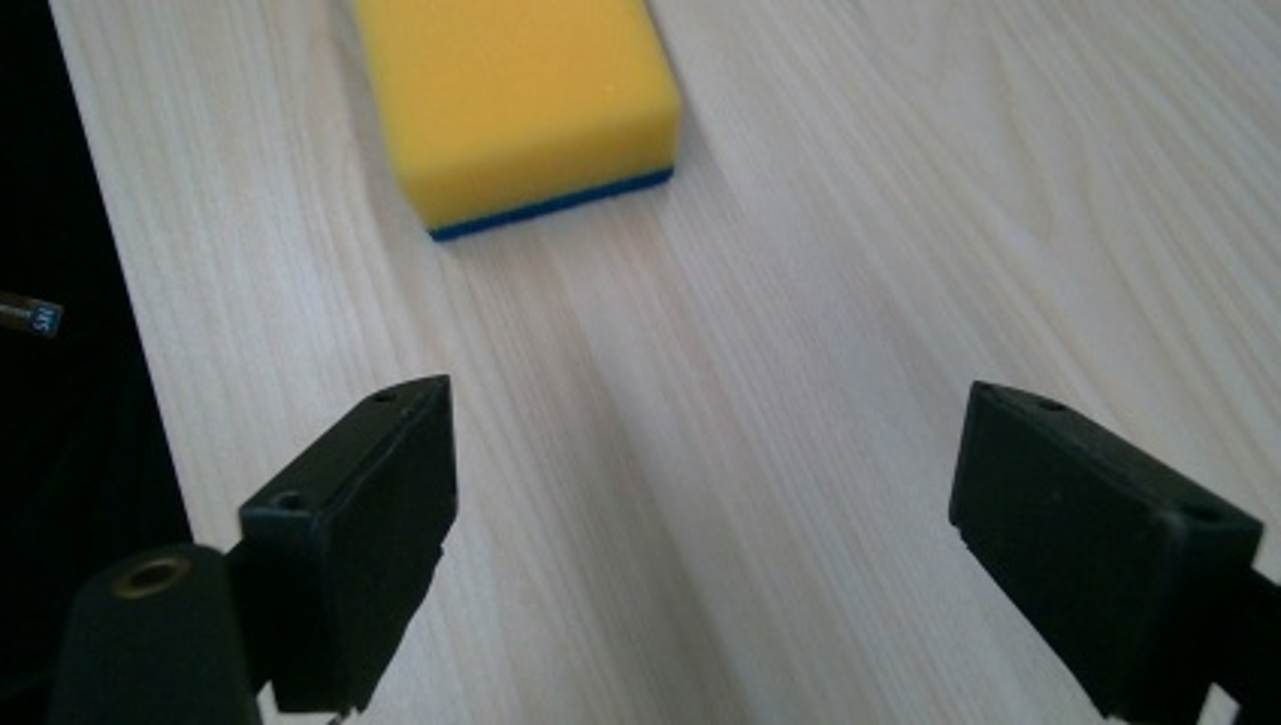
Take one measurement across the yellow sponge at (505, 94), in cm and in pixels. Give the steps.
Physical span ≈ 6.8 cm
Edge pixels: (385, 124), (664, 57)
Span in the image = √((664 − 385)² + (124 − 57)²) = 287 px
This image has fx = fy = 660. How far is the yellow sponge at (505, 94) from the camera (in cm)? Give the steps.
Distance from the camera = focal length × physical span / span in the image = 660 × 6.8 / 287 = 15.6 cm
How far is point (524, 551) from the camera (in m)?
0.162
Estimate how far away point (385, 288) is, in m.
0.177
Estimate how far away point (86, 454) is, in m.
0.261
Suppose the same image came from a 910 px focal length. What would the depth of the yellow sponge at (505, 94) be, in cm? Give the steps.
Distance from the camera = focal length × physical span / span in the image = 910 × 6.8 / 287 = 21.6 cm
